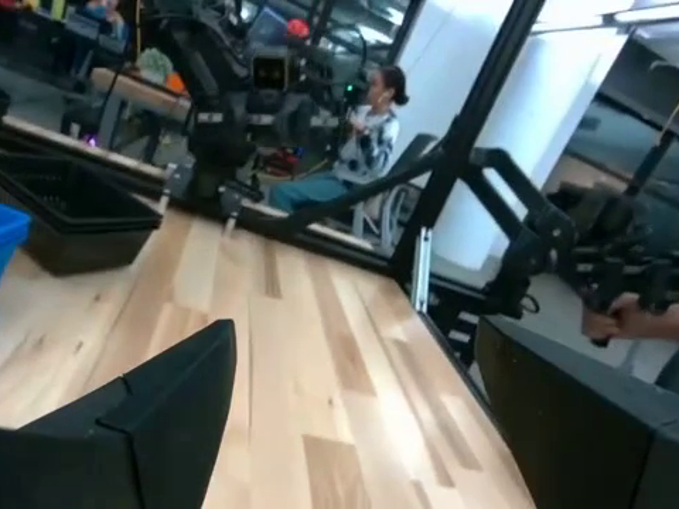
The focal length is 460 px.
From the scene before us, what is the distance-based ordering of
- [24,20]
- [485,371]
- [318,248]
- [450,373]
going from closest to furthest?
[485,371]
[450,373]
[318,248]
[24,20]

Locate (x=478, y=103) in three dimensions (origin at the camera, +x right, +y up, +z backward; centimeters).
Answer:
(22.4, 24.3, -75.4)

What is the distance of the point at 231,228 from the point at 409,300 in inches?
12.32

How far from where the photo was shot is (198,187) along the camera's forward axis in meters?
0.714

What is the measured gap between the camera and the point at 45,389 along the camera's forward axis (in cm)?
28.8

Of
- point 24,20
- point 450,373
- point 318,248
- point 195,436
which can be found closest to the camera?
point 195,436

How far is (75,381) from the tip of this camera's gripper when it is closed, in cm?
28.0

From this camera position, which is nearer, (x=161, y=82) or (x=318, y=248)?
(x=318, y=248)

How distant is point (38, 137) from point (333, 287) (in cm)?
51.9

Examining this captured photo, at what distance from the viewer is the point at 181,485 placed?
0.072m

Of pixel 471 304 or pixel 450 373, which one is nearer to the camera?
pixel 450 373

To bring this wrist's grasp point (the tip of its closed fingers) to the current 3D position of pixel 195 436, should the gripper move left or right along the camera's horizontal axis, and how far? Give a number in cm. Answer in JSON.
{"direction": "left", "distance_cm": 2.9}

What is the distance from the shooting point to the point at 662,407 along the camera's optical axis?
0.065m

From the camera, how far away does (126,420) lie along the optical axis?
0.059 m

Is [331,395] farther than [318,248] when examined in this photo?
No

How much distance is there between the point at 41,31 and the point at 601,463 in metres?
4.643

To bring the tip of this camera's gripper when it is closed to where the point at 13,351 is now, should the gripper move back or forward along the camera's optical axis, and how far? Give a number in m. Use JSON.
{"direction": "forward", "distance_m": 0.196}

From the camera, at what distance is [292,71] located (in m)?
0.566

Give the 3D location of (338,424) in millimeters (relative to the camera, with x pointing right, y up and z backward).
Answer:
(-1, -146, -390)

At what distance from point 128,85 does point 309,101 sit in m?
1.604

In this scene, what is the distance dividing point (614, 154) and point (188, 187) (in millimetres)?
2953

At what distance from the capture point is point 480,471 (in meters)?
0.414

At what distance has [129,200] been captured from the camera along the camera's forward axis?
0.482 meters

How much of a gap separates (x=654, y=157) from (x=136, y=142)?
3197mm

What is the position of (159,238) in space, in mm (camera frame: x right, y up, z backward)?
(-233, 21, -578)

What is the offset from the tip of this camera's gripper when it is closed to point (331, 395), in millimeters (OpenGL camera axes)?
(-12, -111, -316)

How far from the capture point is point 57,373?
0.304 m
